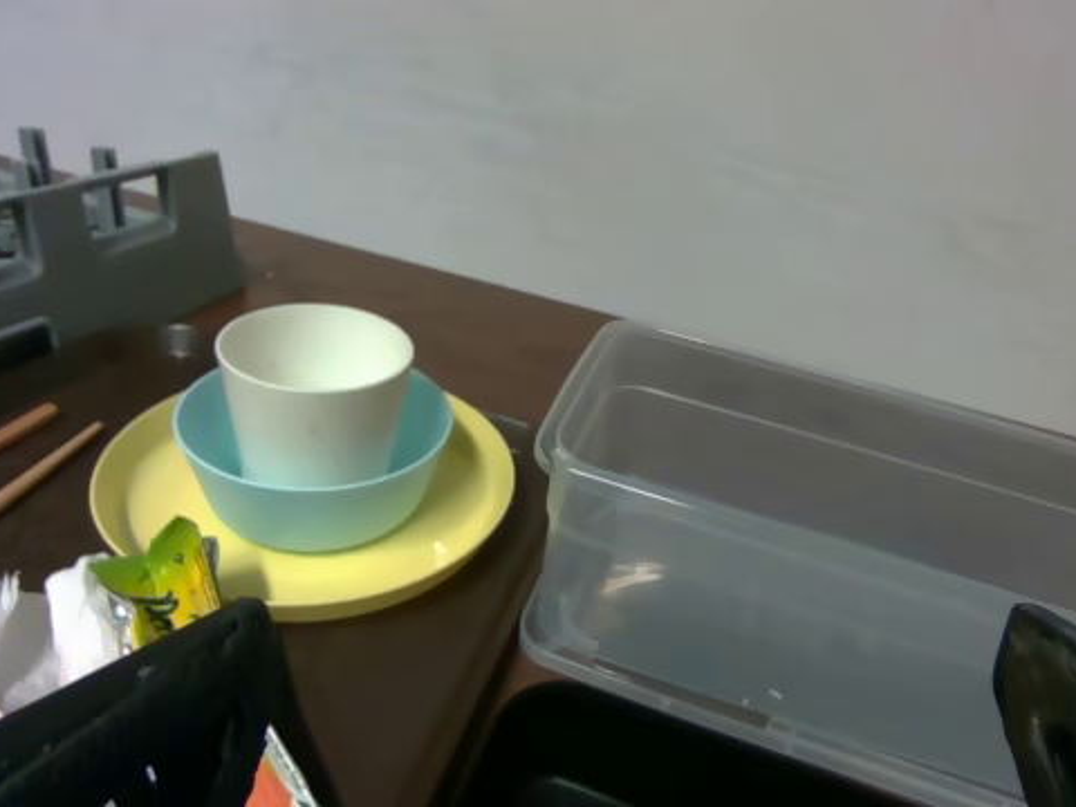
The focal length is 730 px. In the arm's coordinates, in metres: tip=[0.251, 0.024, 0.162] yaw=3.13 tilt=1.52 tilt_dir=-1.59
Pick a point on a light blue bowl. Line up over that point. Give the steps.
Light blue bowl: at (292, 518)
Spot straight below the gripper: below the image
Gap right in the image: about -0.121 m
Gap up in the image: about 0.174 m
Image right, in the arm's axes = (cos(yaw), sin(yaw)) = (cos(3.13), sin(3.13)) = (-1.000, 0.012)
Image up, in the arm's axes = (-sin(yaw), cos(yaw)) = (-0.012, -1.000)
Move = gap right * image right + gap up * image up = -0.121 * (-1.000, 0.012) + 0.174 * (-0.012, -1.000) = (0.119, -0.175) m
Target = tip + move = (0.251, 0.024) + (0.119, -0.175) = (0.370, -0.151) m
Distance to move = sqrt(0.119^2 + (-0.175)^2) = 0.212 m
Already lined up (within 0.02 m)? 0.212 >= 0.02, so no
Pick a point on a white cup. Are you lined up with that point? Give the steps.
White cup: at (312, 359)
Spot straight below the gripper: below the image
Gap right in the image: about -0.131 m
Gap up in the image: about 0.226 m
Image right, in the arm's axes = (cos(yaw), sin(yaw)) = (cos(3.13), sin(3.13)) = (-1.000, 0.012)
Image up, in the arm's axes = (-sin(yaw), cos(yaw)) = (-0.012, -1.000)
Move = gap right * image right + gap up * image up = -0.131 * (-1.000, 0.012) + 0.226 * (-0.012, -1.000) = (0.128, -0.228) m
Target = tip + move = (0.251, 0.024) + (0.128, -0.228) = (0.379, -0.204) m
Distance to move = sqrt(0.128^2 + (-0.228)^2) = 0.261 m
Lined up (within 0.02 m)? 0.261 >= 0.02, so no
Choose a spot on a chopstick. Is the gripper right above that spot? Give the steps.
Chopstick: at (43, 413)
Spot straight below the gripper: below the image
Gap right in the image: about -0.274 m
Gap up in the image: about 0.245 m
Image right, in the arm's axes = (cos(yaw), sin(yaw)) = (cos(3.13), sin(3.13)) = (-1.000, 0.012)
Image up, in the arm's axes = (-sin(yaw), cos(yaw)) = (-0.012, -1.000)
Move = gap right * image right + gap up * image up = -0.274 * (-1.000, 0.012) + 0.245 * (-0.012, -1.000) = (0.271, -0.248) m
Target = tip + move = (0.251, 0.024) + (0.271, -0.248) = (0.522, -0.224) m
Distance to move = sqrt(0.271^2 + (-0.248)^2) = 0.367 m
Lined up (within 0.02 m)? 0.367 >= 0.02, so no
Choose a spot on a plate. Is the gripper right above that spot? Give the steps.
Plate: at (337, 583)
Spot straight below the gripper: below the image
Gap right in the image: about -0.102 m
Gap up in the image: about 0.168 m
Image right, in the arm's axes = (cos(yaw), sin(yaw)) = (cos(3.13), sin(3.13)) = (-1.000, 0.012)
Image up, in the arm's axes = (-sin(yaw), cos(yaw)) = (-0.012, -1.000)
Move = gap right * image right + gap up * image up = -0.102 * (-1.000, 0.012) + 0.168 * (-0.012, -1.000) = (0.100, -0.169) m
Target = tip + move = (0.251, 0.024) + (0.100, -0.169) = (0.351, -0.145) m
Distance to move = sqrt(0.100^2 + (-0.169)^2) = 0.196 m
Lined up (within 0.02 m)? 0.196 >= 0.02, so no
